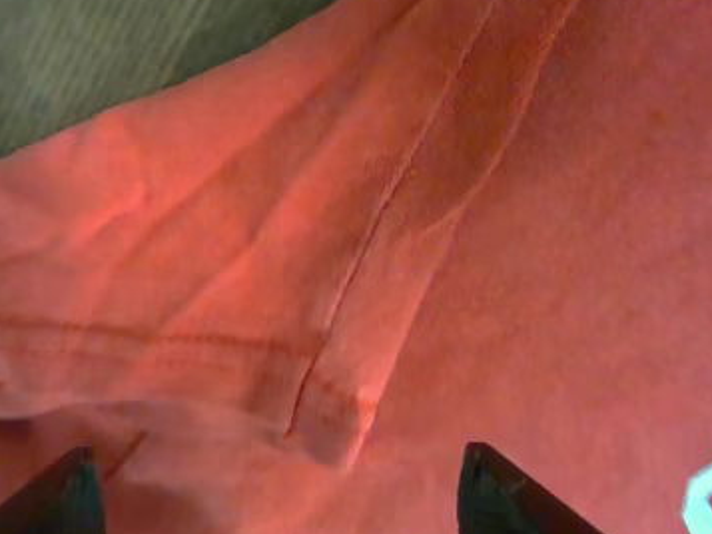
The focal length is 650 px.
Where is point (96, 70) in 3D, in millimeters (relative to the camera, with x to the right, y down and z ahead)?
(-55, -42, 132)

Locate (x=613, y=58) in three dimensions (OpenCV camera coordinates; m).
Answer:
(0.043, -0.035, 0.112)

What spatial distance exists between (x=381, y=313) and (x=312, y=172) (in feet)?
0.101

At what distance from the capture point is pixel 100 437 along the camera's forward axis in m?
0.153

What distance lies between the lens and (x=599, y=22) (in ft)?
0.364

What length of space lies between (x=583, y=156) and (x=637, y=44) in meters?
0.020

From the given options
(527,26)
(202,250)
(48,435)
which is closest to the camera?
(527,26)

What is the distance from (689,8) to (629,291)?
48 millimetres

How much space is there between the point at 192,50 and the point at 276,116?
24 mm

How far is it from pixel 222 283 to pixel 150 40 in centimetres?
5.2

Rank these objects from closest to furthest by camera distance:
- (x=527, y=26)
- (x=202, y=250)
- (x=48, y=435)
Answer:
(x=527, y=26), (x=202, y=250), (x=48, y=435)

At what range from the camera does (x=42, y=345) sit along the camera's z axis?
13.7 cm

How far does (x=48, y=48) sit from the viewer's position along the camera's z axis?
0.133 metres

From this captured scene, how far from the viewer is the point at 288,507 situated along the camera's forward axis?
150mm

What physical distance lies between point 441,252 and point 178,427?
7.2 centimetres

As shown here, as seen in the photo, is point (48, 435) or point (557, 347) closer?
point (557, 347)

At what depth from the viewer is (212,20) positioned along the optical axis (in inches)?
4.91

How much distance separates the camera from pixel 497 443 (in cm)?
13.6

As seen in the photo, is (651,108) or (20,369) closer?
(651,108)

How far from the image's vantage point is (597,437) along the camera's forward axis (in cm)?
13.1

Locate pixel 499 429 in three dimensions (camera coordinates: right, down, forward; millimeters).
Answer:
(28, 33, 135)

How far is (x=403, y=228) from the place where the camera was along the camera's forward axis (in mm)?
123
